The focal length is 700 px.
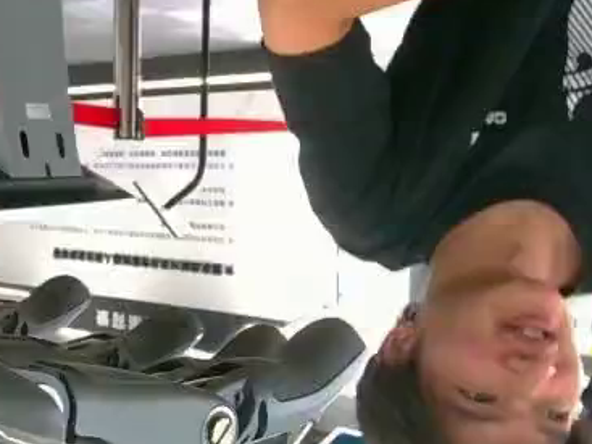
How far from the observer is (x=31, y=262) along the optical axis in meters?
5.654

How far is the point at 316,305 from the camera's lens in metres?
5.492

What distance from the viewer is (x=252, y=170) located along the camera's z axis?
5309 mm

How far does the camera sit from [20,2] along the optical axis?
1168 mm
